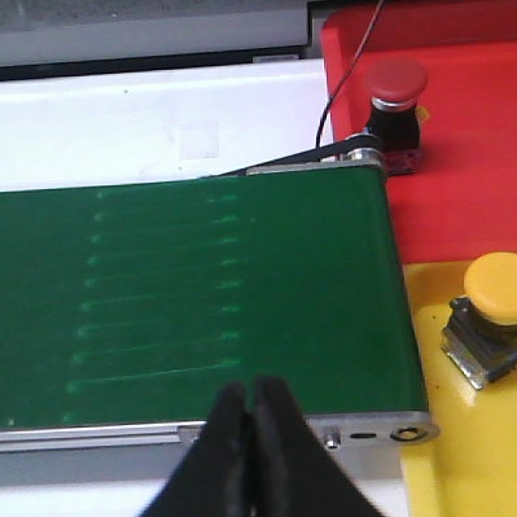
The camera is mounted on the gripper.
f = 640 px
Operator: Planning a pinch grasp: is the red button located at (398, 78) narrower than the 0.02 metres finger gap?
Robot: No
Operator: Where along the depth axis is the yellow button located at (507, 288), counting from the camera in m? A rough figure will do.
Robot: 0.30
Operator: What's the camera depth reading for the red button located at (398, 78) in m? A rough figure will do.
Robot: 0.39
